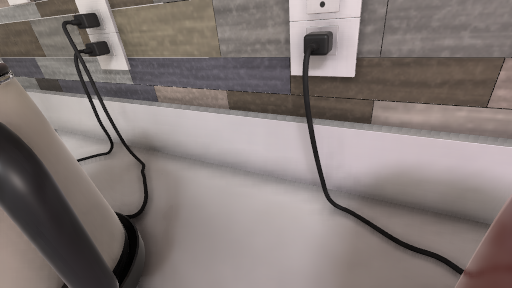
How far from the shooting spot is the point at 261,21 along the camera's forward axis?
0.30 m

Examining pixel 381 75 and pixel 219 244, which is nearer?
pixel 381 75

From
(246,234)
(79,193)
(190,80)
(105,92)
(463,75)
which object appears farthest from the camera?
(105,92)

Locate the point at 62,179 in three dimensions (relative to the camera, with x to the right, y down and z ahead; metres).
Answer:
(-0.155, 0.028, 0.203)

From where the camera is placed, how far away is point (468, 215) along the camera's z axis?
0.943 ft

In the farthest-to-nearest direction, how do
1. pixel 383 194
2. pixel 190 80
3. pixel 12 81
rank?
pixel 190 80 > pixel 383 194 > pixel 12 81

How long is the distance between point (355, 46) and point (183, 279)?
0.30 m

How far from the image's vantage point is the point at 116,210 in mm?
361

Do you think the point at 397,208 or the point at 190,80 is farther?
the point at 190,80

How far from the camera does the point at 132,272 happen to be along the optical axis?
25.1cm

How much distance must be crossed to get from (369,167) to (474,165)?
0.327ft

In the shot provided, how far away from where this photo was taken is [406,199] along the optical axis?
312mm

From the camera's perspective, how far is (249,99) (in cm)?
36.4

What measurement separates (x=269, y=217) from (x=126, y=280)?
0.17m

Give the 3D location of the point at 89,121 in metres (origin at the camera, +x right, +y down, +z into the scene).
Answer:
(-0.368, -0.050, 0.561)

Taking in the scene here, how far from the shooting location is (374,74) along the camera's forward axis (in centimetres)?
27.6

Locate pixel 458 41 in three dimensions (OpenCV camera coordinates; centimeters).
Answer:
(18.5, -9.4, 23.2)

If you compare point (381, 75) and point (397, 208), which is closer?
point (381, 75)

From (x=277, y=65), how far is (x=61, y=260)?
10.96 inches

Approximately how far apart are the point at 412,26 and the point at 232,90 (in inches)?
9.00

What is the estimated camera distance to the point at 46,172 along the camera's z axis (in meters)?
0.13

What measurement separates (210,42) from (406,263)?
34.7cm

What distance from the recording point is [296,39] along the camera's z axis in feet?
0.95
